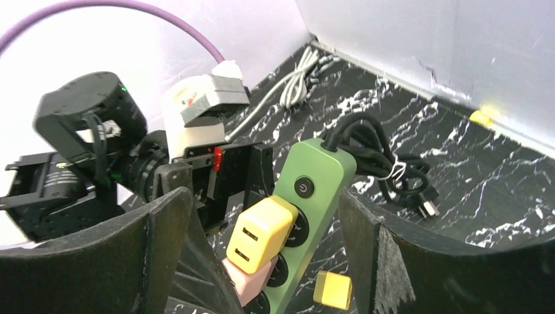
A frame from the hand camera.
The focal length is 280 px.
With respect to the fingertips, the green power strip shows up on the right side of the frame.
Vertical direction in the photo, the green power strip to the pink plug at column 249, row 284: down.
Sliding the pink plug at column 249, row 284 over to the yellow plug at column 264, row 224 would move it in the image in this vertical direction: up.
